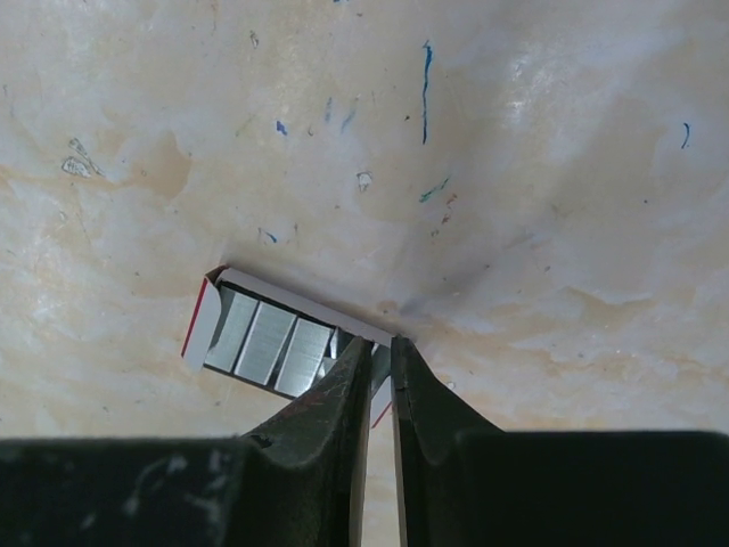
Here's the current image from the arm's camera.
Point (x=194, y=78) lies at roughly 5.0in from the camera.
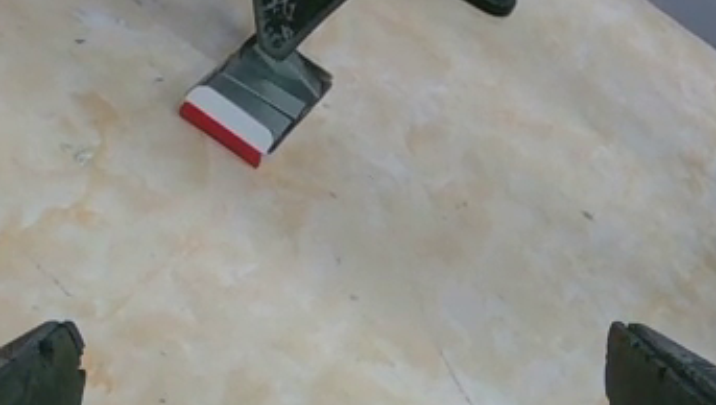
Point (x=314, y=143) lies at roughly 15.2in from the camera.
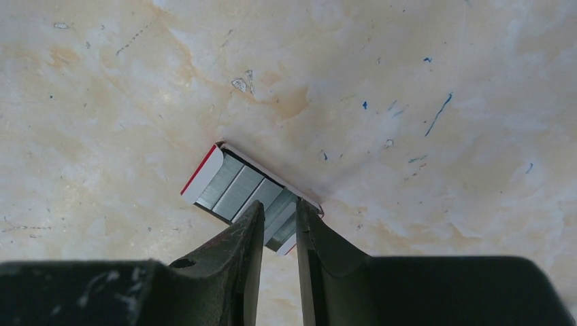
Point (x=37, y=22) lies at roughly 5.3in from the camera.
